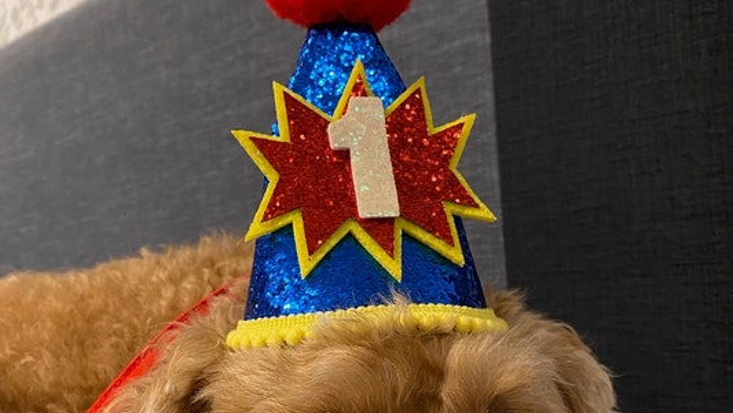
What distance separates the blue glitter cone hat at x=352, y=136 from the camera? Round it. Use a full sentence. -> From the lens, the blue glitter cone hat at x=352, y=136 is about 19 in away.
How much more distant than the spot at pixel x=374, y=156 is the spot at pixel x=702, y=48? Round it. Use a full sentence. -> Taking the spot at pixel x=374, y=156 as the reference, the spot at pixel x=702, y=48 is farther away by 8 in.
Where along the depth axis is the red glitter star, counting from the camera? Round it. Use a full sentence. -> By my estimate, the red glitter star is 19 in from the camera.
